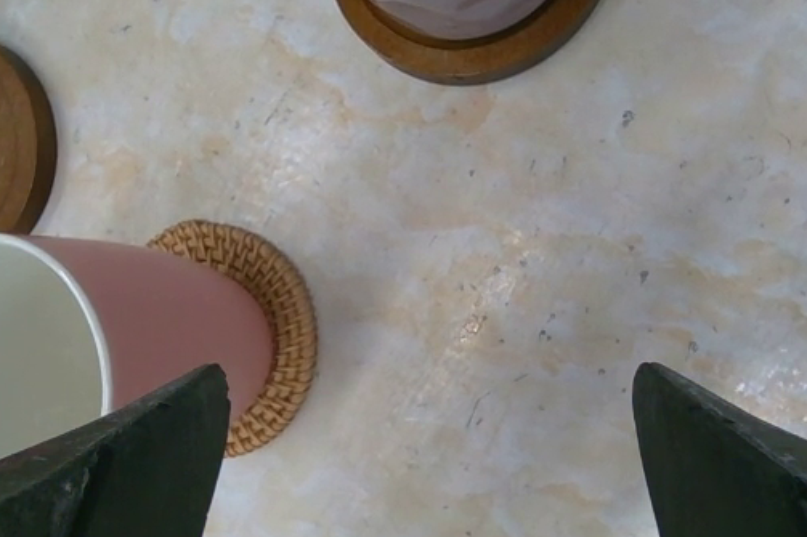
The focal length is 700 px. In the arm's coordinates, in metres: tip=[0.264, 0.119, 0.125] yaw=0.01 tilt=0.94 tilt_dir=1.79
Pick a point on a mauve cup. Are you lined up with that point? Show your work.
Mauve cup: at (44, 327)
Going straight down, the gripper lands at: (516, 350)
Error right in the picture ≈ -0.147 m
Error up in the picture ≈ 0.007 m
Picture right, in the arm's axes = (cos(yaw), sin(yaw)) = (cos(0.01), sin(0.01)) = (1.000, 0.010)
Picture up, in the arm's axes = (-sin(yaw), cos(yaw)) = (-0.010, 1.000)
Move = error right × picture right + error up × picture up = -0.147 × (1.000, 0.010) + 0.007 × (-0.010, 1.000) = (-0.147, 0.006) m
New position = tip + move = (0.264, 0.119) + (-0.147, 0.006) = (0.117, 0.125) m
Distance to move = √((-0.147)² + 0.006²) = 0.147 m
Lined up (within 0.02 m)? 0.147 ≥ 0.02, so no
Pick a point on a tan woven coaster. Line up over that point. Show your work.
Tan woven coaster: at (218, 246)
Going straight down, the gripper lands at: (516, 350)
Error right in the picture ≈ -0.124 m
Error up in the picture ≈ 0.040 m
Picture right, in the arm's axes = (cos(yaw), sin(yaw)) = (cos(0.01), sin(0.01)) = (1.000, 0.010)
Picture up, in the arm's axes = (-sin(yaw), cos(yaw)) = (-0.010, 1.000)
Move = error right × picture right + error up × picture up = -0.124 × (1.000, 0.010) + 0.040 × (-0.010, 1.000) = (-0.124, 0.039) m
New position = tip + move = (0.264, 0.119) + (-0.124, 0.039) = (0.140, 0.158) m
Distance to move = √((-0.124)² + 0.039²) = 0.130 m
Lined up before moving (within 0.02 m)? 0.130 ≥ 0.02, so no
